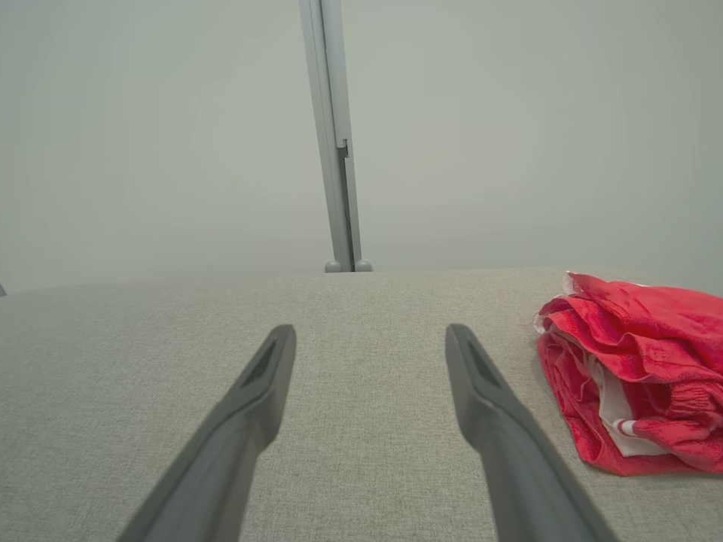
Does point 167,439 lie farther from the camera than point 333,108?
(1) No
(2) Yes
(1)
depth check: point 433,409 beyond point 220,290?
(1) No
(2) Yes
(1)
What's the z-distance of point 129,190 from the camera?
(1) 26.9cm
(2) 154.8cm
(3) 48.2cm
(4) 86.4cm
(4)
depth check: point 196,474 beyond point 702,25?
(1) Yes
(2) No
(2)
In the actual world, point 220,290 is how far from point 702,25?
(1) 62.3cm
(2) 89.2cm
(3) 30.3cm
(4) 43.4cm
(2)
